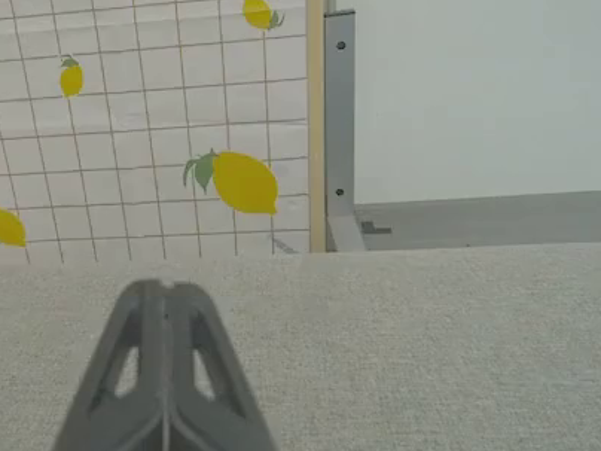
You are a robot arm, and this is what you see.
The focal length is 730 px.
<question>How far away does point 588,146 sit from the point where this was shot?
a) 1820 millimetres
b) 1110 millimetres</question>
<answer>b)</answer>
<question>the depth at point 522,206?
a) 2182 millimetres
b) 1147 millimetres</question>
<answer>b)</answer>
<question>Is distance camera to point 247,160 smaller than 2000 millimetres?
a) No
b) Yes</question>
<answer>b)</answer>
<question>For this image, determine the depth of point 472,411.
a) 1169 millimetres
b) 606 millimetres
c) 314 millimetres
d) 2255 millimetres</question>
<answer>c)</answer>
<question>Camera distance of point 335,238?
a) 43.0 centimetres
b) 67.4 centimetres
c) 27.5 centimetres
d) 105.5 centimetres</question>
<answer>d)</answer>
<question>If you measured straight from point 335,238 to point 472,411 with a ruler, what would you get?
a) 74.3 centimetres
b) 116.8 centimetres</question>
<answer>a)</answer>
